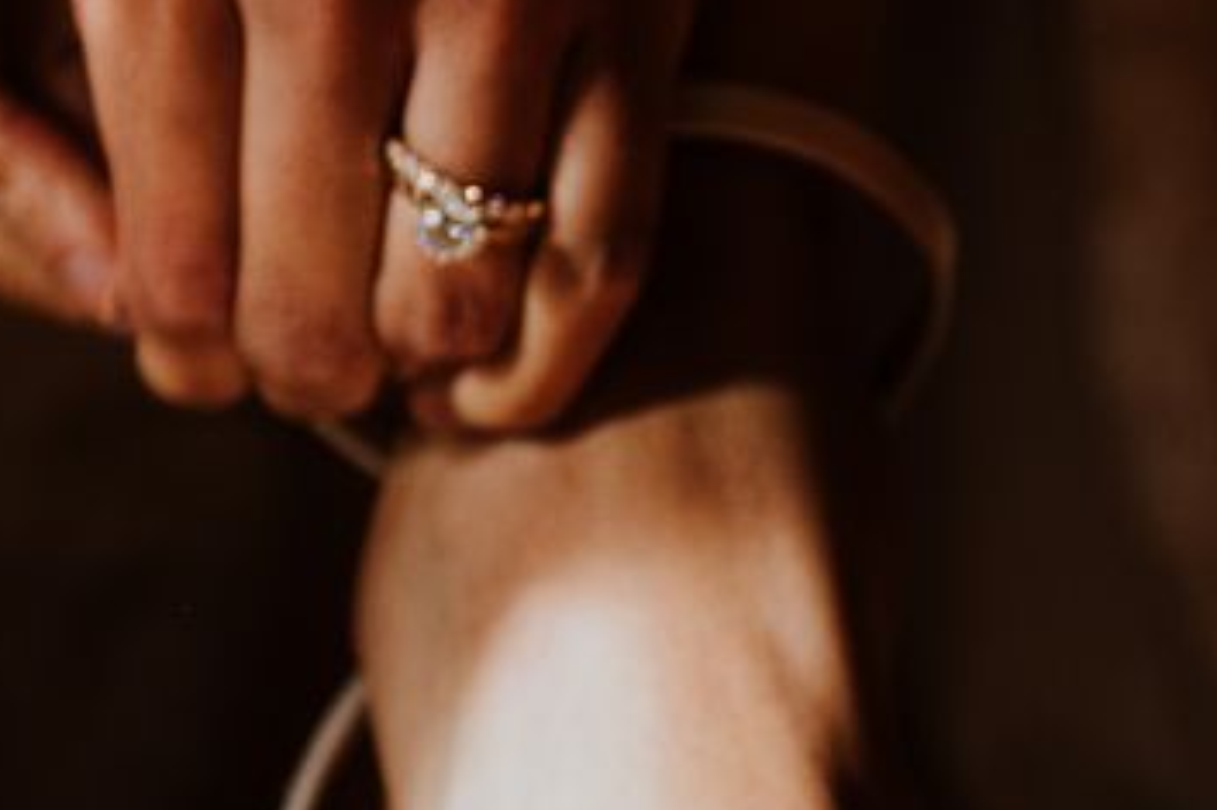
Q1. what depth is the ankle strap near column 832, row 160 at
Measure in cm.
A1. 55.7

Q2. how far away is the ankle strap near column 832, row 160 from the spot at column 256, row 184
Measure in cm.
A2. 7.4

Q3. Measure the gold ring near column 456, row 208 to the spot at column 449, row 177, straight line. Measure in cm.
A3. 0.3

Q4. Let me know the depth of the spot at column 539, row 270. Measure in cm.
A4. 53.5

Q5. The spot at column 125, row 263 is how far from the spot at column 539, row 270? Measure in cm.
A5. 4.4

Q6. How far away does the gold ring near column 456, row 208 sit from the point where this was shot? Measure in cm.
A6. 51.5

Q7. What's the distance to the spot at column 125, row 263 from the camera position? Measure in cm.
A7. 52.2

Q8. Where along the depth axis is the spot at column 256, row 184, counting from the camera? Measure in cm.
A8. 51.3

